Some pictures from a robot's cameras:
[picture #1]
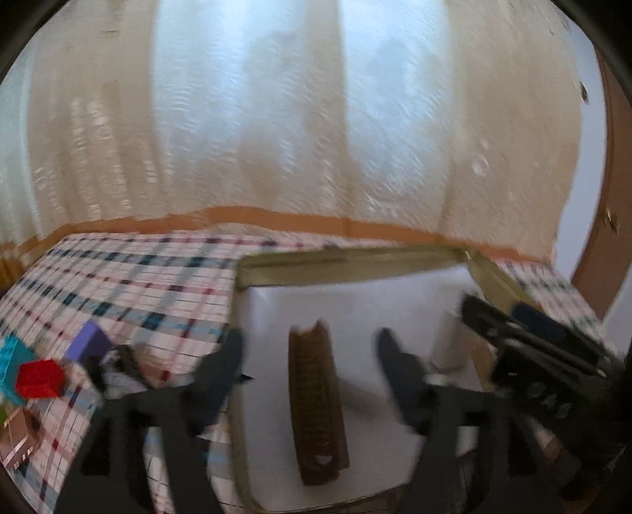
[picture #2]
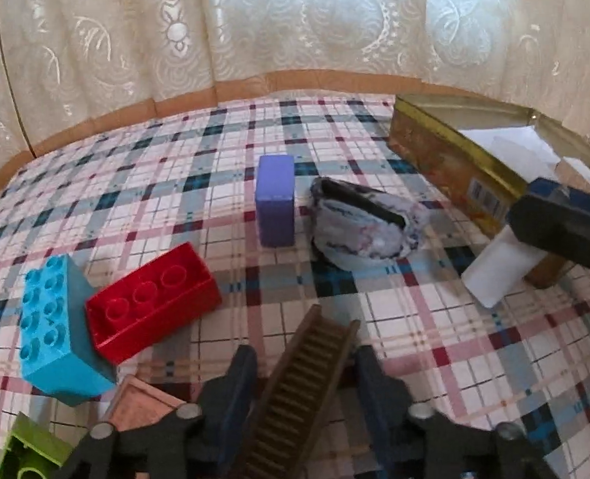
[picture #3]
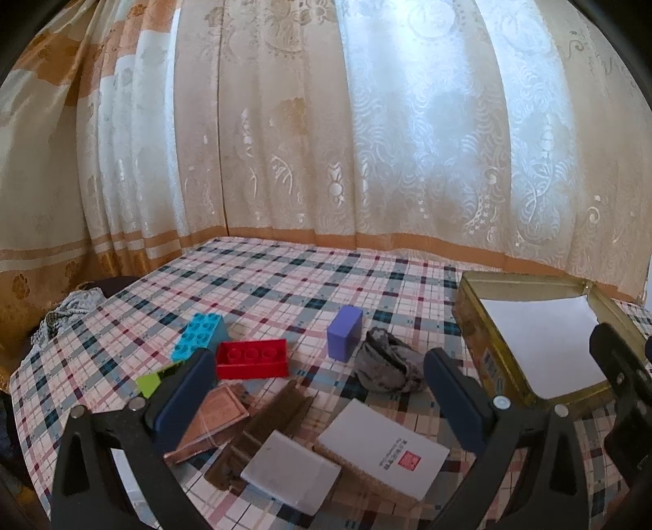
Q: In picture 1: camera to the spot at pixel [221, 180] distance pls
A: 0.332 meters
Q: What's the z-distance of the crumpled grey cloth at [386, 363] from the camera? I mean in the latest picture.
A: 0.177 meters
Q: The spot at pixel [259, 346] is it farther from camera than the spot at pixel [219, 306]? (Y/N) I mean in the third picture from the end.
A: N
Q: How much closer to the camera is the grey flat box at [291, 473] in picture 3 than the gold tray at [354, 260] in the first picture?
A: 0.137 meters
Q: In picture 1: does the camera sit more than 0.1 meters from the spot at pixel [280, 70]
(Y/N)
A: Y
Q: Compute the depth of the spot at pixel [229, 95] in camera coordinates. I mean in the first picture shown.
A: 0.263 meters
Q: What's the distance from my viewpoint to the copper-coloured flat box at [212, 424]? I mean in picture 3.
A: 0.143 meters
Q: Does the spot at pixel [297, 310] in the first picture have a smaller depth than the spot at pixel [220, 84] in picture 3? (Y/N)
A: Y
